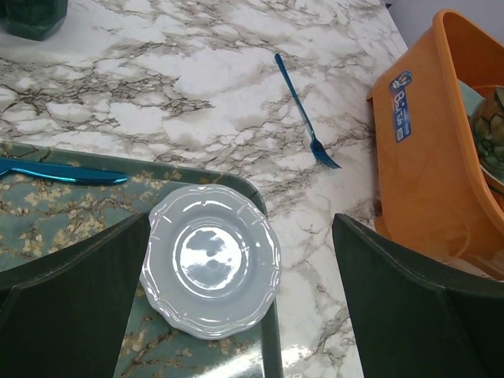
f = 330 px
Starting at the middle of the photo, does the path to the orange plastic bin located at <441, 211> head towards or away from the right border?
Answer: Towards.
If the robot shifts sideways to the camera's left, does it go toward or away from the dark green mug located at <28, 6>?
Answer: Toward.
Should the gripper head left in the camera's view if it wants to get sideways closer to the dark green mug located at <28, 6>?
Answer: Yes.
